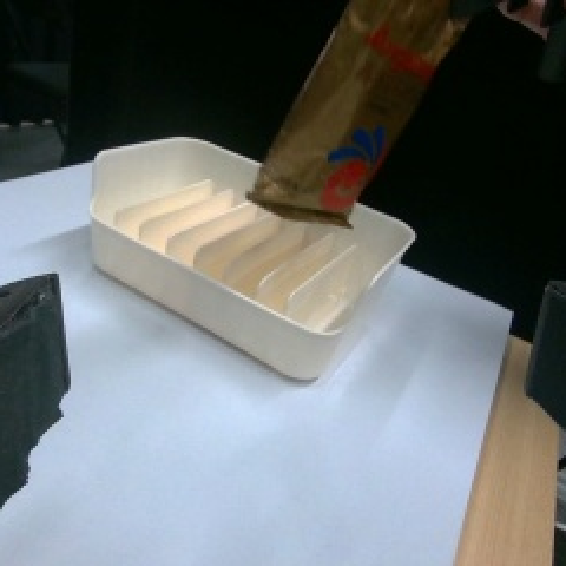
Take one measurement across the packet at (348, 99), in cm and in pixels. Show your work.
Real size ≈ 6.1 cm
Edges: (310, 77), (399, 130)
Size in the image = √((399 - 310)² + (130 - 77)²) = 104 px
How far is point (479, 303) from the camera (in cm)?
53.6
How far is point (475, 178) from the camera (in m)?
0.68
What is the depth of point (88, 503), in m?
0.24
